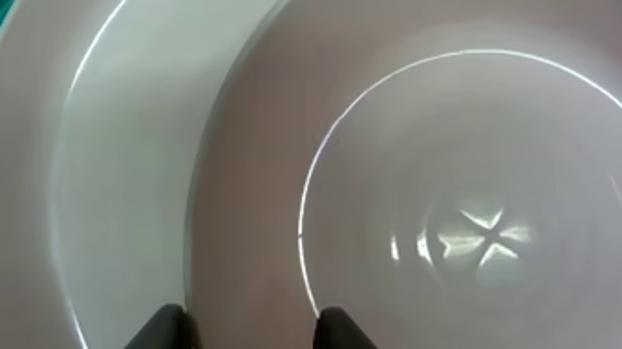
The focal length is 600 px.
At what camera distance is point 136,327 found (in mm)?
140

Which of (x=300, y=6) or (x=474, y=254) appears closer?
(x=300, y=6)

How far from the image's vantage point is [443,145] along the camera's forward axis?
0.133 m

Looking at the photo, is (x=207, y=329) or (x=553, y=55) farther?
(x=553, y=55)

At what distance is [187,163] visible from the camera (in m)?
0.141

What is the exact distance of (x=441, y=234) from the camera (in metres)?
0.135

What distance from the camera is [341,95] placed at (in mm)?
128

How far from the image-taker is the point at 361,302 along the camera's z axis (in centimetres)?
13.4

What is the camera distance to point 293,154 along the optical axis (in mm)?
128

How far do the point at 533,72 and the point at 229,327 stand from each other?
0.082 metres

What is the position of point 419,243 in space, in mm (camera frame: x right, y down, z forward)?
(23, 15, 135)

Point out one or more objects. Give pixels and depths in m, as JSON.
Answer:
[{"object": "white bowl", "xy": [493, 216], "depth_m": 0.135}, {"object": "pale pink plate", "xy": [92, 125], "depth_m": 0.139}]

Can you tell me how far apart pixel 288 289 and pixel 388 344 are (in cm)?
2.5

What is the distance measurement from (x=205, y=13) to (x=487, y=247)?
0.278 ft

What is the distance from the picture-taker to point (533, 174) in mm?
134

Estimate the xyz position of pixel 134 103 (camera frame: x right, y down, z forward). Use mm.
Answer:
(-43, -17, 141)

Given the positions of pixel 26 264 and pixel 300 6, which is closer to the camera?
pixel 300 6
